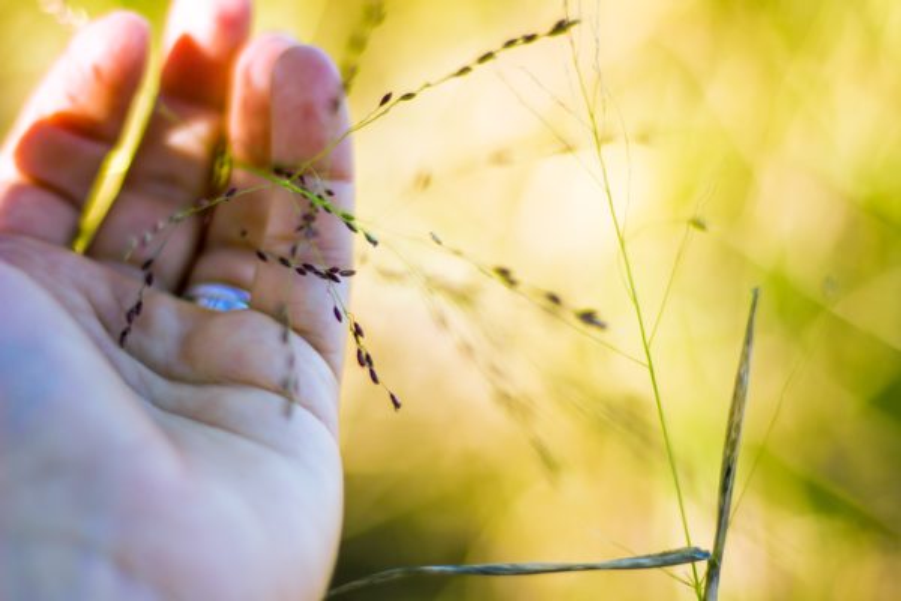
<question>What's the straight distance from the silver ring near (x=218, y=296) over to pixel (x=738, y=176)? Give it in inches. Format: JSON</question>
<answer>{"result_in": 4.7}</answer>
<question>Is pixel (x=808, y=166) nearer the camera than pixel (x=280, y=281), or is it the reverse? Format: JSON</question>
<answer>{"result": "pixel (x=280, y=281)"}</answer>
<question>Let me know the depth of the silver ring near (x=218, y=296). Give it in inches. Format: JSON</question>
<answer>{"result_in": 10.6}</answer>
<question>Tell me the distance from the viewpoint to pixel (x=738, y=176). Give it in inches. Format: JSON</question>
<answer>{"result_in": 11.9}</answer>
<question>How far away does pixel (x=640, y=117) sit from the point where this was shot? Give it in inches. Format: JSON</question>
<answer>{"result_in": 11.9}</answer>
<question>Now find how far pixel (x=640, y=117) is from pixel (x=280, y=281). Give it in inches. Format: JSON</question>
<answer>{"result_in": 3.9}</answer>
